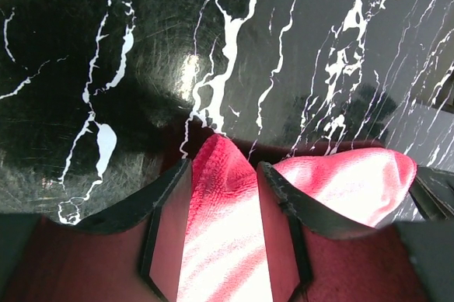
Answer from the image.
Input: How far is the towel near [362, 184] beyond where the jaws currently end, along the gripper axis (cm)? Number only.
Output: 6.0
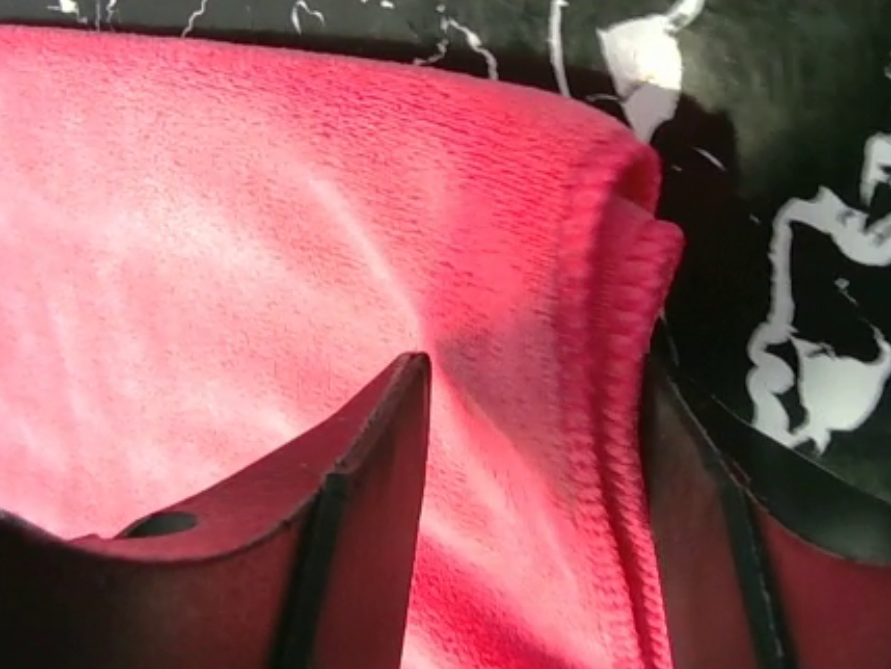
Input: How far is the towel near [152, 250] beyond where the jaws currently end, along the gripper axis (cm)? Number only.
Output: 4.3
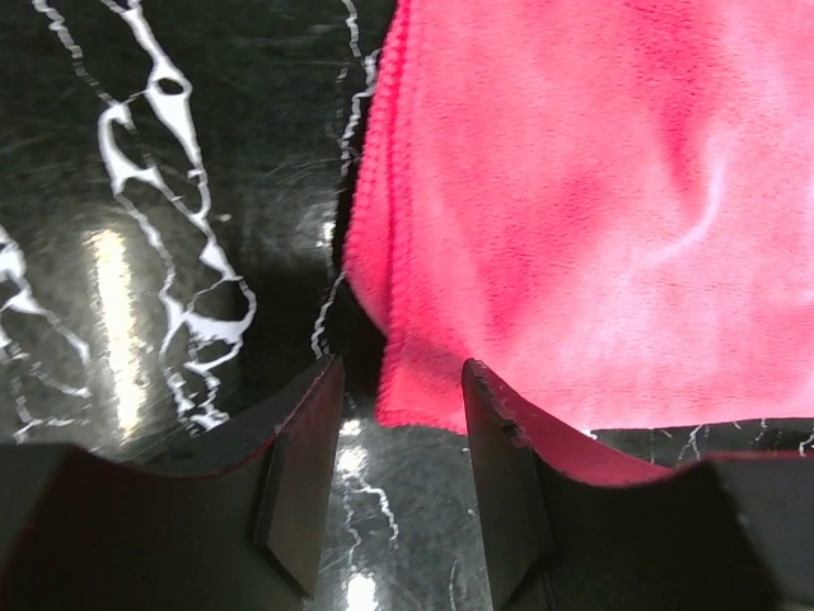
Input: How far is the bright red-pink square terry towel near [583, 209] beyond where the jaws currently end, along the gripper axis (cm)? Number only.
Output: 5.2
